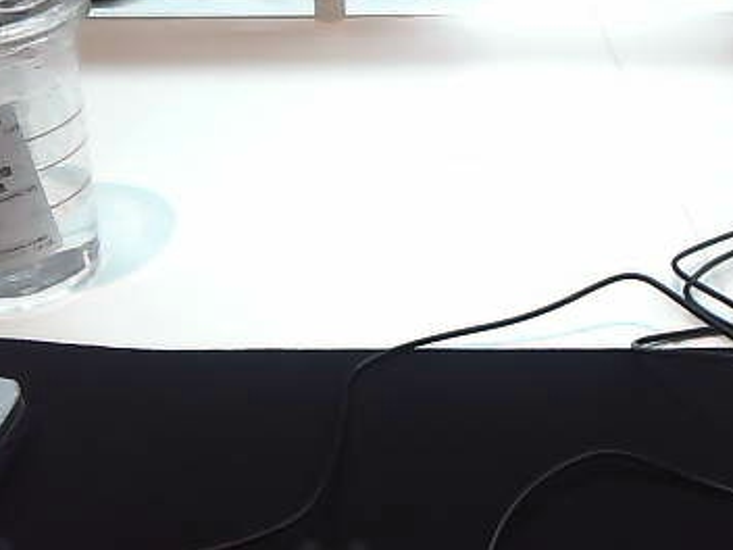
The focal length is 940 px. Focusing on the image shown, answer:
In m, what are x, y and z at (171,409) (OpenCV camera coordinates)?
(-0.067, 0.046, 0.334)

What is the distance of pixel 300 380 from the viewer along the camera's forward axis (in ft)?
1.128

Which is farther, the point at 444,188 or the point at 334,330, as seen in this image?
the point at 444,188

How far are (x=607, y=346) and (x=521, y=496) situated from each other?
9.1 cm

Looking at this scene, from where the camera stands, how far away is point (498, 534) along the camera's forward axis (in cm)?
27.9

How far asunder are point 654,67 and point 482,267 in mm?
269

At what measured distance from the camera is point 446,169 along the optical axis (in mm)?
491

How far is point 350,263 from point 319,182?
8.0 cm

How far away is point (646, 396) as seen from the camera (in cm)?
32.6

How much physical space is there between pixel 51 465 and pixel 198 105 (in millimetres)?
311

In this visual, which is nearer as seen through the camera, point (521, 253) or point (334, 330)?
point (334, 330)

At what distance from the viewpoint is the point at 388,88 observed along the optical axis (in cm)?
58.9

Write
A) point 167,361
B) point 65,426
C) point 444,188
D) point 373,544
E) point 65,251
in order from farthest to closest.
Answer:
point 444,188 → point 65,251 → point 167,361 → point 65,426 → point 373,544

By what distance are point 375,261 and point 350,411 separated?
0.347 feet

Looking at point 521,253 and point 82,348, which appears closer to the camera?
point 82,348

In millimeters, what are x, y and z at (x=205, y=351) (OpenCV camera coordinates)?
(-60, 28, 361)

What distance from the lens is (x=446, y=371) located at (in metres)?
0.344

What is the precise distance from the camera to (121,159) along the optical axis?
1.707ft

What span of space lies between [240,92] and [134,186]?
12.6 centimetres

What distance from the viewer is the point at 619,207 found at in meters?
0.451

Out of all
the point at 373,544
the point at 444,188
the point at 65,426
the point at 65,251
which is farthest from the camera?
the point at 444,188

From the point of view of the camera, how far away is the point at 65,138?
1.244ft

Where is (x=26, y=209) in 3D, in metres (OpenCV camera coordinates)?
(-0.131, -0.026, 0.376)
